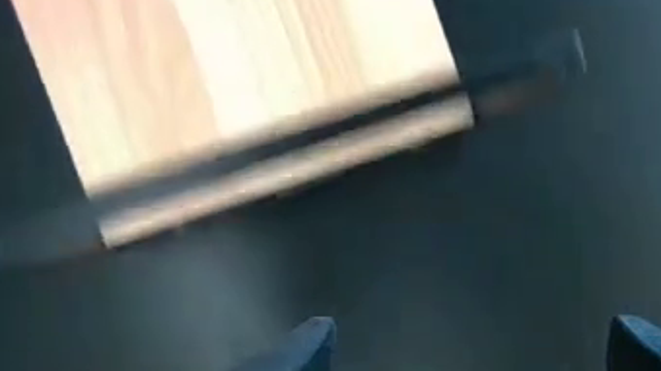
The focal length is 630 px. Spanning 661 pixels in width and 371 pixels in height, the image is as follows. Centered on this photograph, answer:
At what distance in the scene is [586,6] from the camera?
1.273 ft

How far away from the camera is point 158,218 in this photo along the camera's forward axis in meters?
0.328

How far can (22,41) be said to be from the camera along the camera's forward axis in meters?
0.373

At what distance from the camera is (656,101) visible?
1.257 feet

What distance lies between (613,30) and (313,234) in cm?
22.6

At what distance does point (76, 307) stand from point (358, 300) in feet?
0.495

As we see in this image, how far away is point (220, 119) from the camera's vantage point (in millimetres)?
333

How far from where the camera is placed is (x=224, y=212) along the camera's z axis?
0.366 m

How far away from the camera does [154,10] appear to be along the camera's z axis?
0.338 metres

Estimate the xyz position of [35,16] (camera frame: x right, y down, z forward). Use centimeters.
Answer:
(-13.8, -8.0, 33.7)

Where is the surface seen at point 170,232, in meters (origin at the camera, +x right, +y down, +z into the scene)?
(-0.086, 0.026, 0.364)

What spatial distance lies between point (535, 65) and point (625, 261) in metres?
0.134

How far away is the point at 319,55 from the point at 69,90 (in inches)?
4.79

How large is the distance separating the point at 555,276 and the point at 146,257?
0.235m

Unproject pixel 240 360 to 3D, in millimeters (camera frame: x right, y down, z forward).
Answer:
(-49, 97, 356)

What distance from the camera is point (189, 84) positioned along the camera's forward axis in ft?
1.098

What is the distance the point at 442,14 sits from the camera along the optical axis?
15.12 inches

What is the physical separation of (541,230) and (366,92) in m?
0.136
